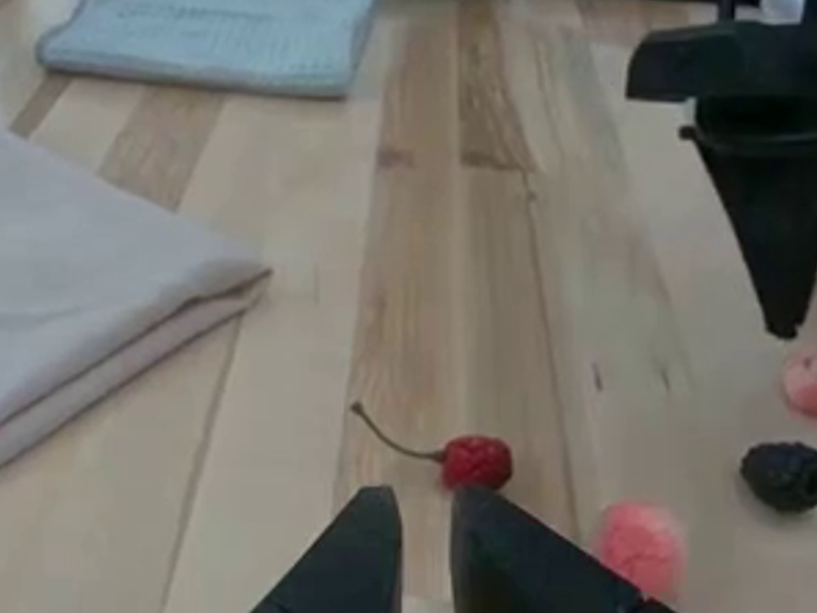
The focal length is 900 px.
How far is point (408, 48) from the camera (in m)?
0.562
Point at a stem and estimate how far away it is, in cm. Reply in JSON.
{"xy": [480, 460], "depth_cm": 28.3}
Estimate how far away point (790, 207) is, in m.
0.277
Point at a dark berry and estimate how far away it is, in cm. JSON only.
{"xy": [785, 471], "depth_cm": 28.2}
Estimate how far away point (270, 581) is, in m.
0.258
